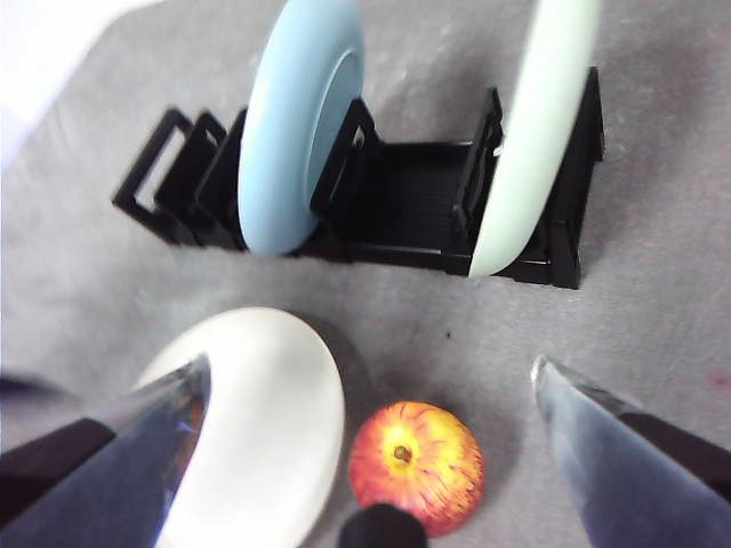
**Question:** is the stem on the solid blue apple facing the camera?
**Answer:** Stem faces the camera, but the apple is red and yellow

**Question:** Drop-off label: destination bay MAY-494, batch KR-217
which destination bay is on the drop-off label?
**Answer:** MAY-494

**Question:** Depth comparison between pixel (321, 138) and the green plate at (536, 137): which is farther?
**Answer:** Pixel (321, 138)

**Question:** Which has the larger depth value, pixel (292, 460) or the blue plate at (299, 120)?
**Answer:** Pixel (292, 460)

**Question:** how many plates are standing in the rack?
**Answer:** Two

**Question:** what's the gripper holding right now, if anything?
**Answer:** Nothing, the jaws are open

